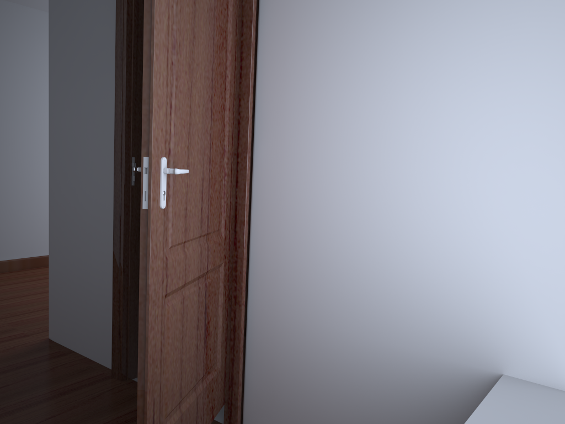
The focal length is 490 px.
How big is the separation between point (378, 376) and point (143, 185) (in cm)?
99

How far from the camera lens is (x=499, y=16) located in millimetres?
1353

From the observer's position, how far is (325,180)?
1.72m

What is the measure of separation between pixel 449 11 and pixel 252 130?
0.84 metres

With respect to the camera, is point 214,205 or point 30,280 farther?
point 30,280

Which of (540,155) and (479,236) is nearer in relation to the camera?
(540,155)

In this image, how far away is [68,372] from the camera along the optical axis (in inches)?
99.3

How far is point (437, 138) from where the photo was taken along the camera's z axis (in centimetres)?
147

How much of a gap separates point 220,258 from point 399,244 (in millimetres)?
670

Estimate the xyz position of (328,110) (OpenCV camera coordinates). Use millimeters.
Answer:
(158, -354, 1702)

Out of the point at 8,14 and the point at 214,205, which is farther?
the point at 8,14

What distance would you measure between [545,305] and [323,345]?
0.75 m

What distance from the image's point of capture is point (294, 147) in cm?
180

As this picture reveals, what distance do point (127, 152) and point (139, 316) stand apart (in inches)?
48.6

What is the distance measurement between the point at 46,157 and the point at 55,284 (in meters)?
2.35

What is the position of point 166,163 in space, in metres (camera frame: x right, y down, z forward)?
(-0.32, -0.13, 1.33)

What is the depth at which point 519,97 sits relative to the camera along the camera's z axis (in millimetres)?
1333

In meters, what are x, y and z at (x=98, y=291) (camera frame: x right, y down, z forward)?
(-0.99, 0.43, 2.62)

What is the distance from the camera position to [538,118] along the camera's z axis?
131 cm

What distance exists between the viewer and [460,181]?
4.72 ft

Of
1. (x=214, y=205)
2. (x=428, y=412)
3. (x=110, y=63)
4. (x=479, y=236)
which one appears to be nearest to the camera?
(x=479, y=236)

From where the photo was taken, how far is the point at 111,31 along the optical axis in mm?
2442

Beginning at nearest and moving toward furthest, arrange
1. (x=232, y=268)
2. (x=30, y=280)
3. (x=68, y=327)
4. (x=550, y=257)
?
1. (x=550, y=257)
2. (x=232, y=268)
3. (x=68, y=327)
4. (x=30, y=280)
